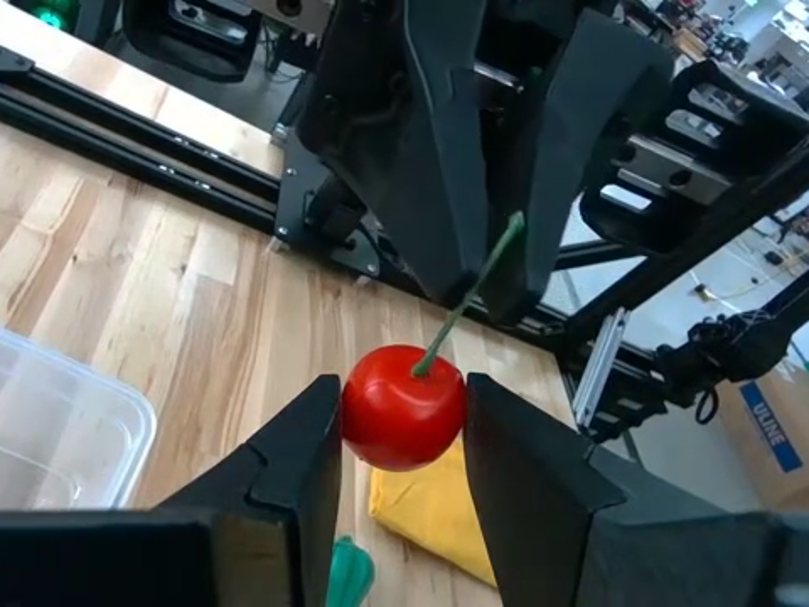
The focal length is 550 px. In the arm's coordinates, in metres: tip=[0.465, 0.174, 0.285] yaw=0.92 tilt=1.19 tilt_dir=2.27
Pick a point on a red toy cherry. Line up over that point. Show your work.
Red toy cherry: at (403, 405)
Where the gripper would land: (411, 403)
Gap right in the picture ≈ -0.007 m
Gap up in the picture ≈ -0.007 m
Picture right, in the arm's axes = (cos(yaw), sin(yaw)) = (cos(0.92), sin(0.92)) = (0.606, 0.796)
Picture up, in the arm's axes = (-sin(yaw), cos(yaw)) = (-0.796, 0.606)
Move = gap right × picture right + gap up × picture up = -0.007 × (0.606, 0.796) + (-0.007) × (-0.796, 0.606) = (0.001, -0.010) m
New position = tip + move = (0.465, 0.174) + (0.001, -0.010) = (0.466, 0.164) m
Distance to move = √(0.001² + (-0.010)²) = 0.010 m
Lined up before moving (within 0.02 m)? 0.010 < 0.02, so yes
